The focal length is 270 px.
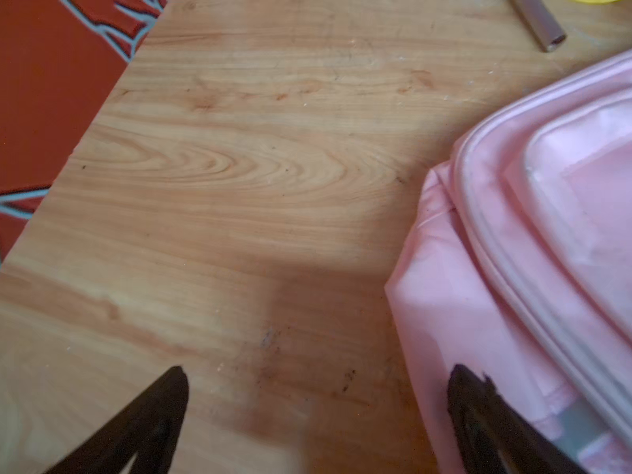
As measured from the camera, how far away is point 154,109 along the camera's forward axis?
9.43 inches

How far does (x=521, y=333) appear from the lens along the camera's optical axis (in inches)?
3.93

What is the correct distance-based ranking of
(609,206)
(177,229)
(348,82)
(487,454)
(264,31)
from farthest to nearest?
(264,31), (348,82), (177,229), (609,206), (487,454)

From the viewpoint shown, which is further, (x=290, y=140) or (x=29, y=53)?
(x=29, y=53)

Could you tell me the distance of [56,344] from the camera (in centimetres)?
17.4

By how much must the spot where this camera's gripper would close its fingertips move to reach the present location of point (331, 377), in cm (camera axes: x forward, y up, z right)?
(4.6, -2.1, 0.9)

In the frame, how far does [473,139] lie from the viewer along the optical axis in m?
0.13

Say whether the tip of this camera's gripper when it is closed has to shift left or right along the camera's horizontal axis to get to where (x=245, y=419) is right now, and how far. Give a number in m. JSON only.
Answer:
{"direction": "left", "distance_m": 0.036}

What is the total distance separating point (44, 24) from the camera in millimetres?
237

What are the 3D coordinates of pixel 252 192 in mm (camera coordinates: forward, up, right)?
(191, 31, -45)

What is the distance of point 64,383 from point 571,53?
399mm

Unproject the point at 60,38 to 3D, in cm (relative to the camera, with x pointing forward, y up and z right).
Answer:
(25.1, 17.9, -24.8)

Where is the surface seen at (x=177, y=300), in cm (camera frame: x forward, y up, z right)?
(17.1, -3.7, -8.8)

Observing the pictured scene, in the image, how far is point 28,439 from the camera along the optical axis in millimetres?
156

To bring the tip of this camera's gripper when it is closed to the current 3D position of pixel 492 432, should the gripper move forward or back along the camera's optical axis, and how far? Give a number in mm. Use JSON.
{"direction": "back", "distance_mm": 22}

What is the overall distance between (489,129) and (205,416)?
0.663ft

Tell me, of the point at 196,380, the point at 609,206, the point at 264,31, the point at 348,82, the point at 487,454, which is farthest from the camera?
the point at 264,31

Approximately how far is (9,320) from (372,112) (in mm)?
293

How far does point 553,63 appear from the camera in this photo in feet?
0.62

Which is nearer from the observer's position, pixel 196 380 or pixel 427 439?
pixel 427 439

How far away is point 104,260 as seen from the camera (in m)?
0.19

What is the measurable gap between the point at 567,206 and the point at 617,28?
204 mm

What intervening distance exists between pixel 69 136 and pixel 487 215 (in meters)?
0.38

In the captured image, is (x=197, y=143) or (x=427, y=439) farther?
(x=197, y=143)

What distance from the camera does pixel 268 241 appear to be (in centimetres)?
17.5

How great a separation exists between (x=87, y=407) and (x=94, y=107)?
11.23 inches

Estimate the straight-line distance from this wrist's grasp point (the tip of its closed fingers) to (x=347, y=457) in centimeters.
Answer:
6.2
